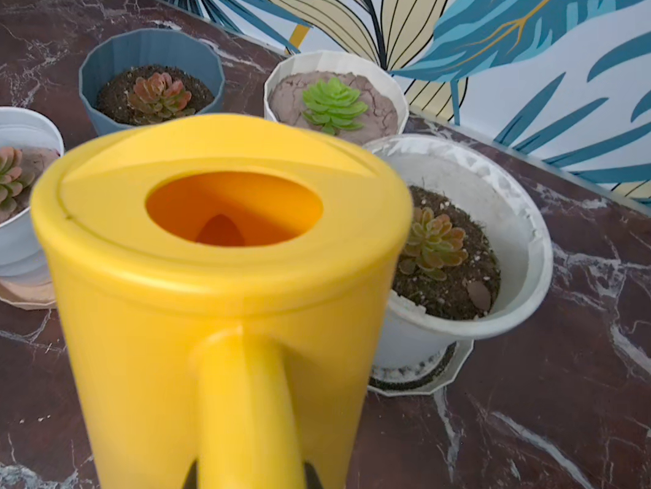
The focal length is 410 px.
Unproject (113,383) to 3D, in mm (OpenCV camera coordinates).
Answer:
(-45, 27, 81)

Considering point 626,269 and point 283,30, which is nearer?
point 626,269

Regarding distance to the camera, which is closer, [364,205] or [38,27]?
[364,205]

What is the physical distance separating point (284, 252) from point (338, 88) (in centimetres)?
35.2

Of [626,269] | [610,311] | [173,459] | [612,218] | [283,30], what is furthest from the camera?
[283,30]

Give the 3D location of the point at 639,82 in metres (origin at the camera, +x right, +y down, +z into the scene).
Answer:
(0.340, -0.168, 0.531)

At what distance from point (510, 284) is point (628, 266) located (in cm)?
28.0

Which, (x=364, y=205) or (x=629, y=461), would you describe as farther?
(x=629, y=461)

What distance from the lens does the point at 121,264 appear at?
0.219 ft

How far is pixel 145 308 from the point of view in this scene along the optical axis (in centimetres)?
6.9

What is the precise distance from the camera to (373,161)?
122 millimetres

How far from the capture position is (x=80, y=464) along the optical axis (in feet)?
1.022

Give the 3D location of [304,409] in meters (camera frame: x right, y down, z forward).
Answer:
(-0.005, 0.033, 0.090)

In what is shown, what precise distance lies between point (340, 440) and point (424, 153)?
0.996ft

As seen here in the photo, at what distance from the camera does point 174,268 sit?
0.068 meters

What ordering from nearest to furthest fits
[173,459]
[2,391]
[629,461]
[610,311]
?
[173,459] < [2,391] < [629,461] < [610,311]

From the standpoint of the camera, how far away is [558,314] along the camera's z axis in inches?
19.31

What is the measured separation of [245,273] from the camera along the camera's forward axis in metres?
0.071

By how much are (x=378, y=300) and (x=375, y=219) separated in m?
0.017

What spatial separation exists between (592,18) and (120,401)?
58.8 centimetres

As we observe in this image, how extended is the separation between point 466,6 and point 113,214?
55.7 centimetres

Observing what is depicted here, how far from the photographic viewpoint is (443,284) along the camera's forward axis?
350mm

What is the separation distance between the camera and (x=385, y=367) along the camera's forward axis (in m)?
0.397
